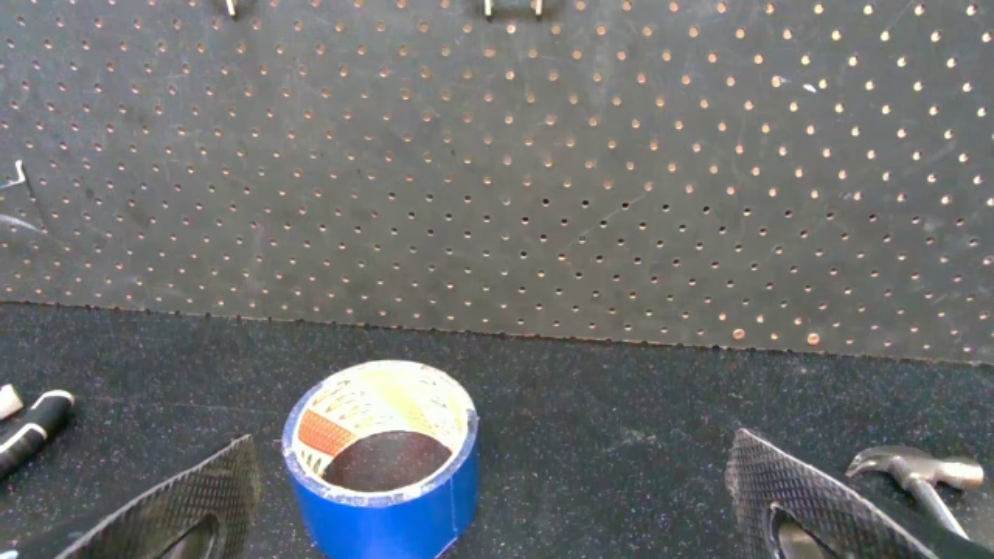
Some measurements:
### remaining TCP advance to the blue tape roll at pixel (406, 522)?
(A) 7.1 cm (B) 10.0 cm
A

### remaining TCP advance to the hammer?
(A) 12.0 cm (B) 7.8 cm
A

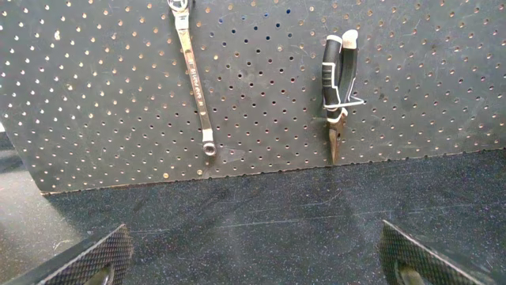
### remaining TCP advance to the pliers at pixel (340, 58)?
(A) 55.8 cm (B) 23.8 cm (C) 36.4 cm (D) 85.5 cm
B

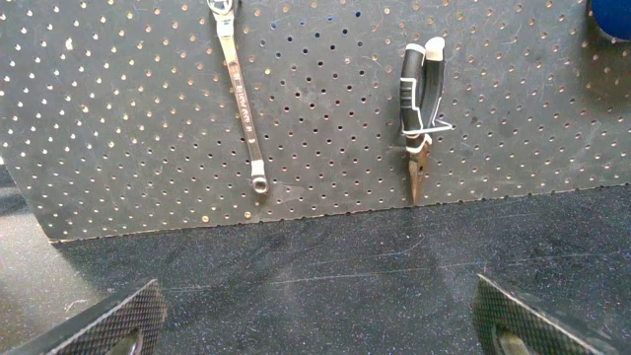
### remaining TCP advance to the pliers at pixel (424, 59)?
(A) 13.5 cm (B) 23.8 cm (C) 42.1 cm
B

